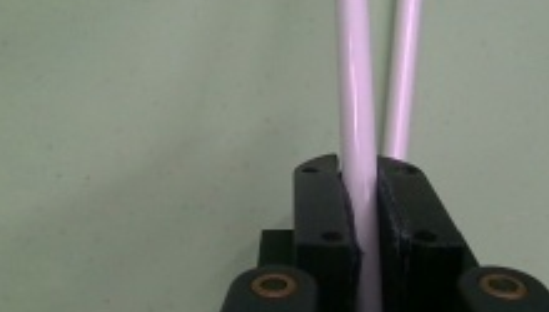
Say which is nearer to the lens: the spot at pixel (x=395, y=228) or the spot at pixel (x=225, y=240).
the spot at pixel (x=395, y=228)
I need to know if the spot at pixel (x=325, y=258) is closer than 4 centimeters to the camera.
no
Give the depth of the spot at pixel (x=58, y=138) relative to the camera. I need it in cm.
around 11.4 centimeters
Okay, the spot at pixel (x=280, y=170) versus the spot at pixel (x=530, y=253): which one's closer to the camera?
the spot at pixel (x=280, y=170)
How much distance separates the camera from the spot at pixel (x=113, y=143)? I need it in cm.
around 11.7 centimeters
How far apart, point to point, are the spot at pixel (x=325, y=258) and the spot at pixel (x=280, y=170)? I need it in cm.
around 5.3 centimeters
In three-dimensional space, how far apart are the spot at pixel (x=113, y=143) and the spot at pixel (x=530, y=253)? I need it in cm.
around 11.6 centimeters
